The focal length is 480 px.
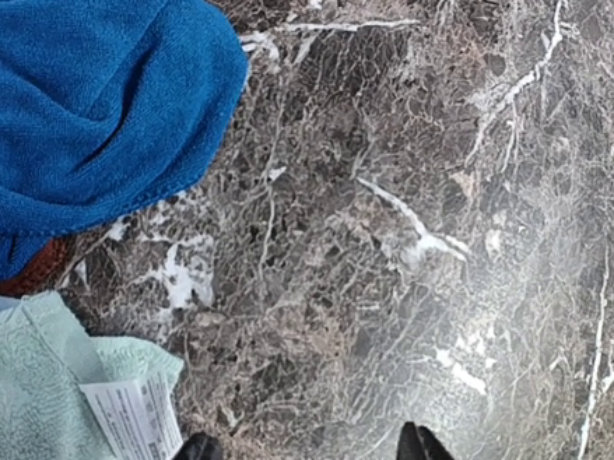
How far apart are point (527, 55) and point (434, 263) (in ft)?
0.52

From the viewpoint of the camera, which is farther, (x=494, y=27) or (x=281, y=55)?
(x=494, y=27)

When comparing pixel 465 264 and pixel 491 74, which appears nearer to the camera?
pixel 465 264

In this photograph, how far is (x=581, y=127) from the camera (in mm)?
280

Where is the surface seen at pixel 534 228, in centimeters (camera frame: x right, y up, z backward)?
(13.1, -0.1, -25.5)

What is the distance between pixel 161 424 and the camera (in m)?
0.13

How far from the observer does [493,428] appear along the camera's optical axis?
22.8 cm

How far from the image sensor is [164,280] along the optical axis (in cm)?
19.6

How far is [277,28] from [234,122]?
0.06 metres

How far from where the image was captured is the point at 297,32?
0.23 meters

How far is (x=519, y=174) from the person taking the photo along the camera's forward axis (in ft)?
0.84

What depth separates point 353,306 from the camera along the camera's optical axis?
217mm

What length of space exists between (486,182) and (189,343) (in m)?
0.17

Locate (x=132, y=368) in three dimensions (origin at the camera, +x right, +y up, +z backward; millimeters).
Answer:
(-67, -54, -172)

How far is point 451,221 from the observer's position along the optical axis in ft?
0.78

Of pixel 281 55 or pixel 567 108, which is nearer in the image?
pixel 281 55

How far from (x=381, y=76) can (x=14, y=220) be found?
0.19 metres

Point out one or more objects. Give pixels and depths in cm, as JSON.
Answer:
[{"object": "royal blue towel", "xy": [20, 98], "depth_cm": 15.4}, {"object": "pale green towel", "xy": [4, 420], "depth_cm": 10.8}, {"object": "white label", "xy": [137, 420], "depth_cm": 12.4}]
